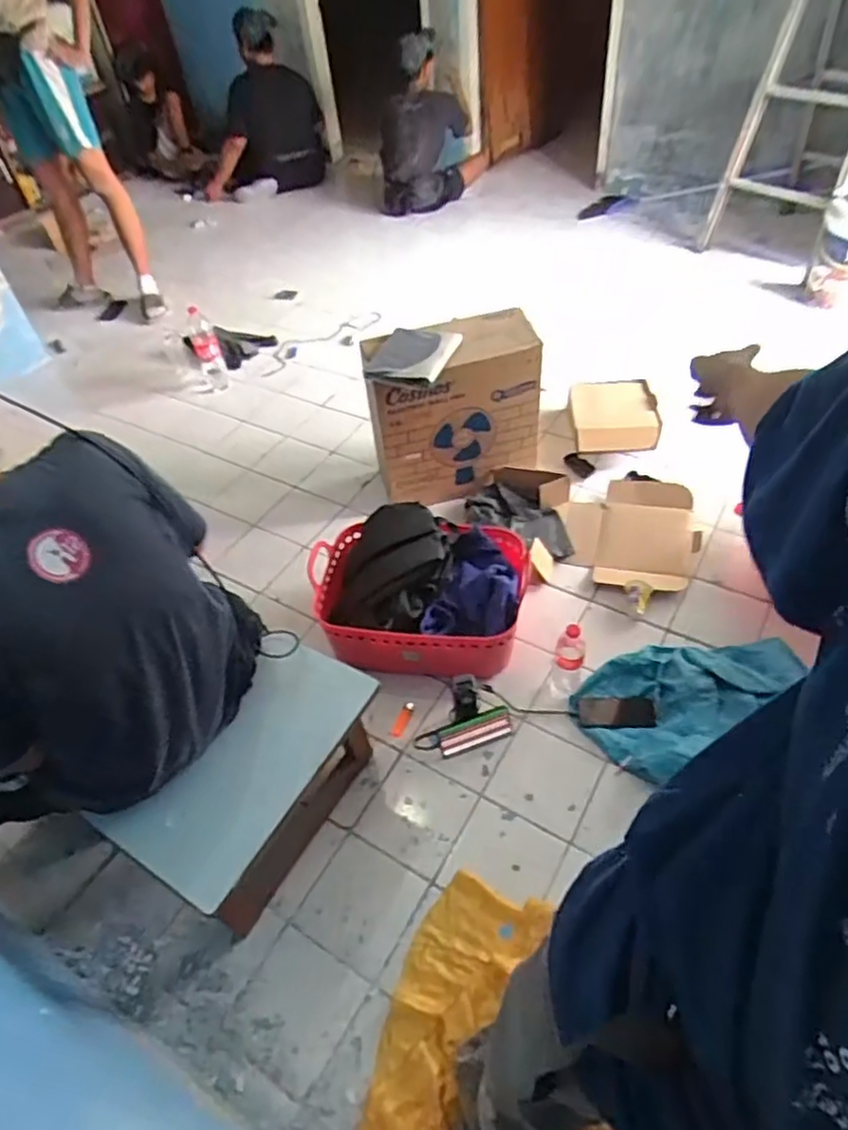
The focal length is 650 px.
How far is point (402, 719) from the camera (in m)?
1.512
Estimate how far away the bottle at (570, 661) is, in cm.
146.4
